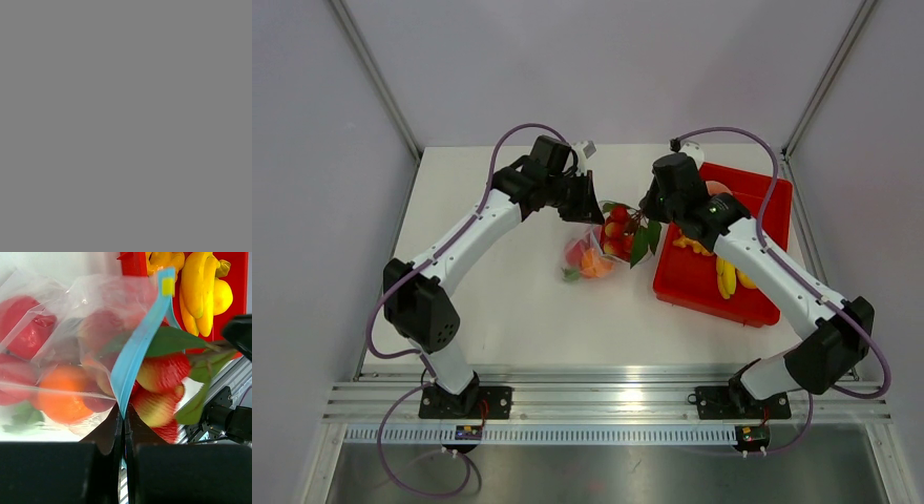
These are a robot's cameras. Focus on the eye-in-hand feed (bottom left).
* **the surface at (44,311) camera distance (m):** 0.30
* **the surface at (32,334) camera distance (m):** 0.28
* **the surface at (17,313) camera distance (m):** 0.27
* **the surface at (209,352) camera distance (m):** 0.16
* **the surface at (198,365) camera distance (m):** 0.16
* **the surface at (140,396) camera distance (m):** 0.16
